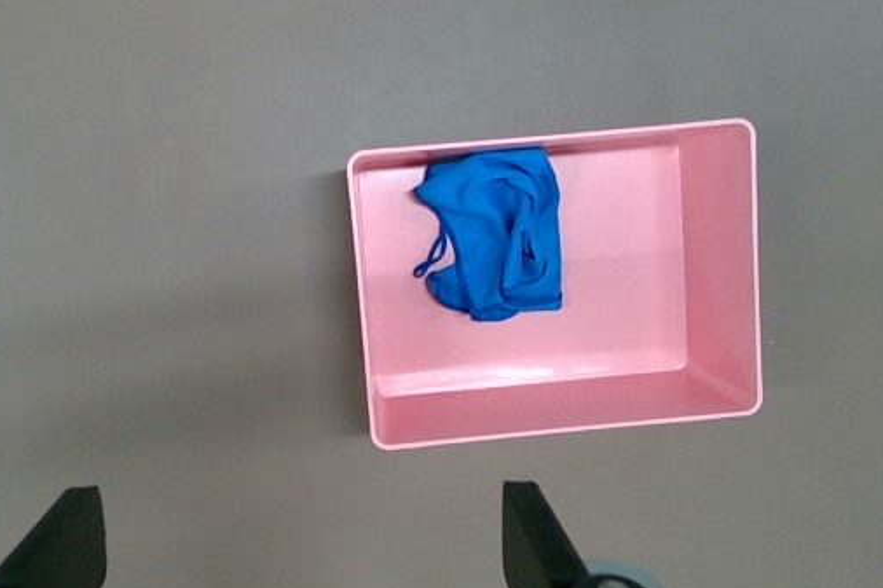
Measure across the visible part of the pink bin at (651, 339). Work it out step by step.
True size ≈ 33.9 cm
Edge pixels: (360, 301), (756, 267)
Size in the image = sqrt((756 - 360)^2 + (301 - 267)^2) = 397 px
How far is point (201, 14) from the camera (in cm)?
61.2
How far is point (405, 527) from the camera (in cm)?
66.7
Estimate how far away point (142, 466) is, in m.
0.657
